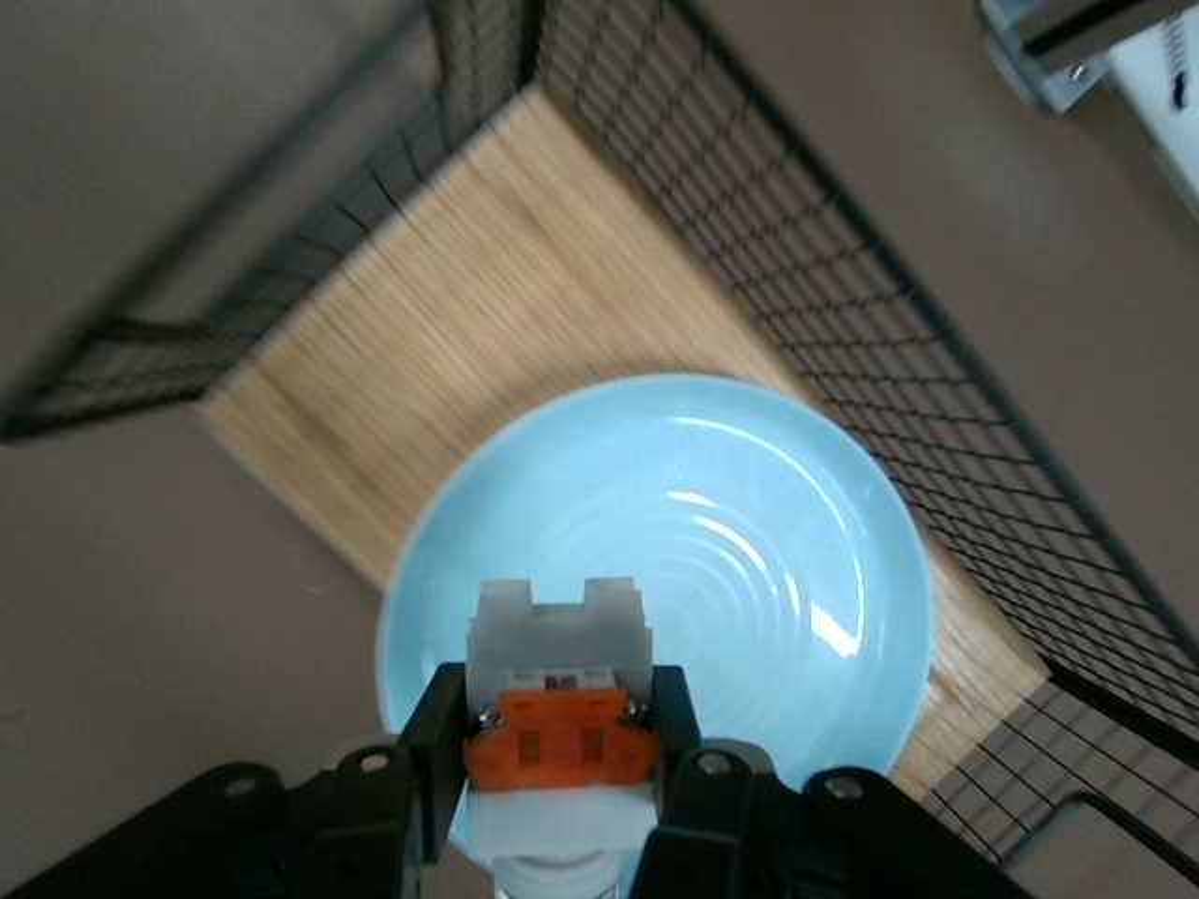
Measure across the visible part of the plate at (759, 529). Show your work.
True size: about 17.5 cm
Opposite edges: (413, 534), (930, 607)
Apparent size = sqrt((930 - 413)^2 + (607 - 534)^2) = 522 px
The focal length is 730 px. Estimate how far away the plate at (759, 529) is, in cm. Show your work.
Depth = focal length * true size / apparent size = 730 * 17.5 / 522 = 24.5 cm
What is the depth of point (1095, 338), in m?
0.434
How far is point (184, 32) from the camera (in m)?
0.346
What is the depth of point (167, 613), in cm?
38.6
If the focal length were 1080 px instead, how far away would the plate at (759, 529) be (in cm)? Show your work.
Depth = focal length * true size / apparent size = 1080 * 17.5 / 522 = 36.2 cm
